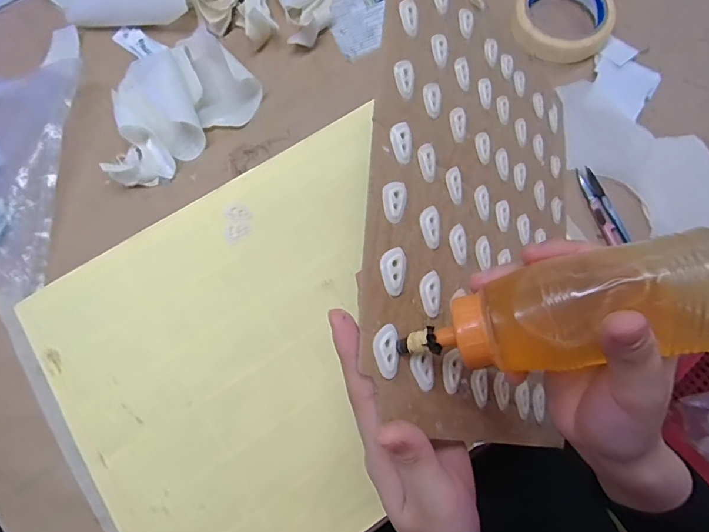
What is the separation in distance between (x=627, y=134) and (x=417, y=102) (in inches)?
10.93

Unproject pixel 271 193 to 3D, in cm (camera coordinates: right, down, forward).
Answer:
(-7.6, -6.7, 43.3)

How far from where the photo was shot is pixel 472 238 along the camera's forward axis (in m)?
0.30

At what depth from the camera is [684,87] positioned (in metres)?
0.46

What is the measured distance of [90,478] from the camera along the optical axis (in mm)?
367

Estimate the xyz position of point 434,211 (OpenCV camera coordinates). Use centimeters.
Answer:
(4.7, -3.2, 27.2)

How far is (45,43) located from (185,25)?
138mm

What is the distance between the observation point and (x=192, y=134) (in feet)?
1.43

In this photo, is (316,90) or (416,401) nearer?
(416,401)

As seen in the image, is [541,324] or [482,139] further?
[482,139]

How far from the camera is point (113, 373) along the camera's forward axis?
392 mm

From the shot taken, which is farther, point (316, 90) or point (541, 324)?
point (316, 90)

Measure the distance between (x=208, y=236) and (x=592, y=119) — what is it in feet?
1.27

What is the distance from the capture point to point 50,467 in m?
0.37

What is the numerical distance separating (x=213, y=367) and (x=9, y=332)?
0.18 m

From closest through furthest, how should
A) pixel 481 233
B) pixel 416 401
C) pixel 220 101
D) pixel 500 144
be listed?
pixel 416 401 → pixel 481 233 → pixel 500 144 → pixel 220 101

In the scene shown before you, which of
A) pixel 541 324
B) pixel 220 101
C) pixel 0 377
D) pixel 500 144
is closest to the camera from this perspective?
pixel 541 324

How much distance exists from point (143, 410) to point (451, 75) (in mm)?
351

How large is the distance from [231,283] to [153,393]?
4.35 inches

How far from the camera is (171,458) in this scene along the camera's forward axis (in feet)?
1.21

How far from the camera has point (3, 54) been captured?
0.47 meters

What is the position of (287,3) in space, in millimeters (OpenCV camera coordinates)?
(-68, -270, 487)

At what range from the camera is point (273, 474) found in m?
0.37
